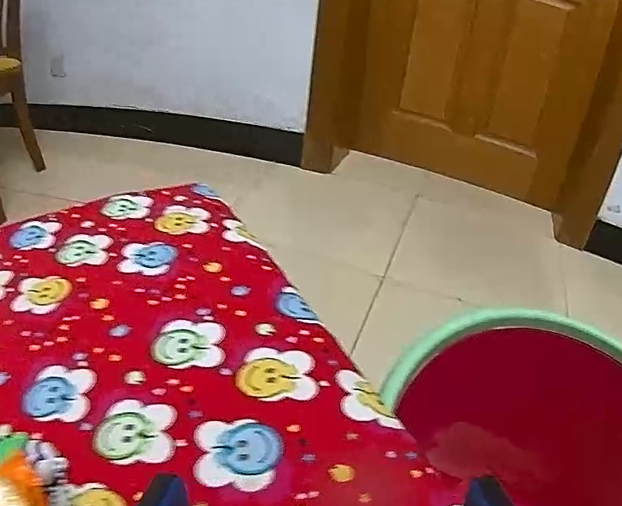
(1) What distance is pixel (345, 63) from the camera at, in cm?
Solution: 155.5 cm or so.
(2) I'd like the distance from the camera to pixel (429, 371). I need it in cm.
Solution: Approximately 31.0 cm.
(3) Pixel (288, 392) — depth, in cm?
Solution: Its depth is about 22.9 cm.
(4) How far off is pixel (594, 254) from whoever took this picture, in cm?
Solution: Pixel (594, 254) sits about 147.5 cm away.
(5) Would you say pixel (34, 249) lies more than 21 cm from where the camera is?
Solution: yes
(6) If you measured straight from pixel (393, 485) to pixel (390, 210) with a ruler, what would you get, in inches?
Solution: 54.2 in
